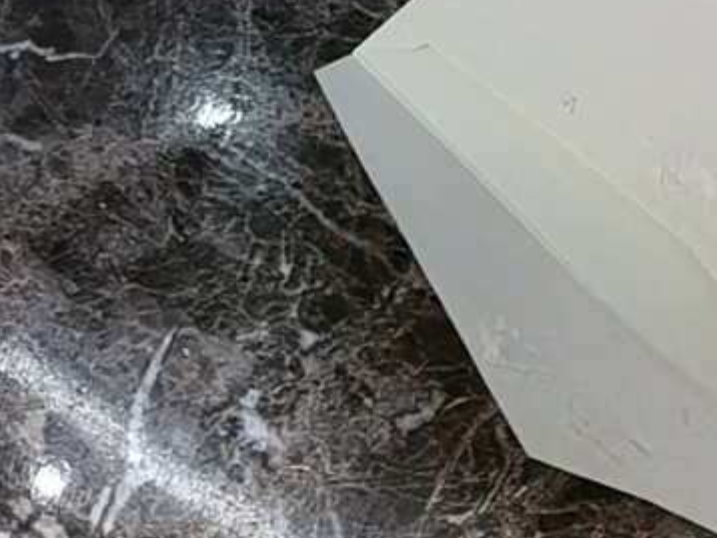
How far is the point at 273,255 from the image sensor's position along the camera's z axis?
0.646ft

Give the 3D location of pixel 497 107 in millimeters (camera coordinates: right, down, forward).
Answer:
(39, -46, 188)

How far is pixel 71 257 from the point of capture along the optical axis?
209 millimetres

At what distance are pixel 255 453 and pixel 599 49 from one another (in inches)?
6.08

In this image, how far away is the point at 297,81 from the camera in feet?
0.656

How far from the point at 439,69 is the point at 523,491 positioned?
0.401 feet

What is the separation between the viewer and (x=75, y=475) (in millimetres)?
203

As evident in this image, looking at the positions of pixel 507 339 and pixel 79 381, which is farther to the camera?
pixel 79 381

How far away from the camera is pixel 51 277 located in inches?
8.26

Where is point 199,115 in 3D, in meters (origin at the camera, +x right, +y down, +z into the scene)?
(-0.050, -0.047, 0.205)

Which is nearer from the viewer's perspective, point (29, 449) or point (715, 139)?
point (715, 139)

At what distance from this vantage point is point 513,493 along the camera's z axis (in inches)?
7.07

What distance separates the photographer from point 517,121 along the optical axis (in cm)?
18.7

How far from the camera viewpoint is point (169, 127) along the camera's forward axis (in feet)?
0.677

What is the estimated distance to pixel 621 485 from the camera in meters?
0.174

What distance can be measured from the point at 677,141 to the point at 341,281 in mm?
104

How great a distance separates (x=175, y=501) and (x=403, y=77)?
14.3 centimetres

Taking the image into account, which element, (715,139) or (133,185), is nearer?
(715,139)

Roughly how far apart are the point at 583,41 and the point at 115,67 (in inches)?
5.88

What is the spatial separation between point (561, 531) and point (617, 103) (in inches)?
4.84

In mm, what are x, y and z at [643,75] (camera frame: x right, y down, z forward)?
(82, -56, 182)
